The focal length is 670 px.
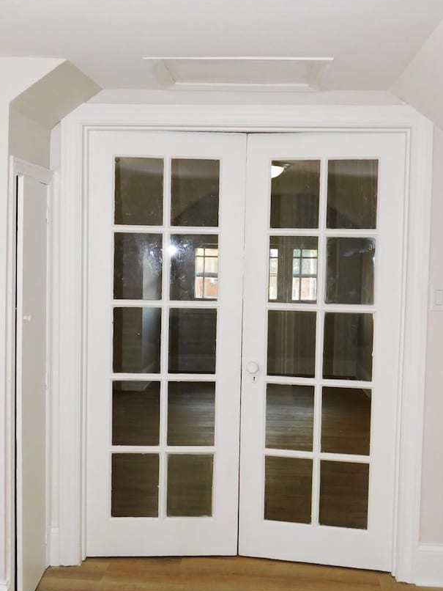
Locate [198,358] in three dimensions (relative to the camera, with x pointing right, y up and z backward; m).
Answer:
(-0.12, -0.31, -3.32)

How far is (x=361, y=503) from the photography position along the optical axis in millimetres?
3266

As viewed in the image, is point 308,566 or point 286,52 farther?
point 308,566

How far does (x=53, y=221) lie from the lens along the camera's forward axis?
125 inches

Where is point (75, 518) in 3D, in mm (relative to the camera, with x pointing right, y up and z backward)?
(-708, -1075, -3242)

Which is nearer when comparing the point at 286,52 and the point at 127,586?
the point at 286,52

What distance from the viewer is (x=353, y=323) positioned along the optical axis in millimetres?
3234

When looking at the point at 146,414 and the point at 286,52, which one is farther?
the point at 146,414

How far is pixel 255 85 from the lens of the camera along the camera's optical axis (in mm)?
3010

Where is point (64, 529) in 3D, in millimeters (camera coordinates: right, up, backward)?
(-760, -1126, -3236)

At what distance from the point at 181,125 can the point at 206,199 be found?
14.4 inches

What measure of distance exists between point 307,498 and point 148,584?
2.82 feet

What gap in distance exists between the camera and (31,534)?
296 cm

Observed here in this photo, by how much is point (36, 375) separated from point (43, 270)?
0.48 metres

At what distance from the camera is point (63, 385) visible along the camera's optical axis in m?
3.21

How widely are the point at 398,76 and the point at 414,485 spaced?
1826mm

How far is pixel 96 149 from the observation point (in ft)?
10.6

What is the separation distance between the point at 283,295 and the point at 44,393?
1226 mm

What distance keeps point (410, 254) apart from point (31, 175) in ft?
5.67

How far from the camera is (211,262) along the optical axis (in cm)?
329

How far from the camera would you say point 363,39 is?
2.34 m
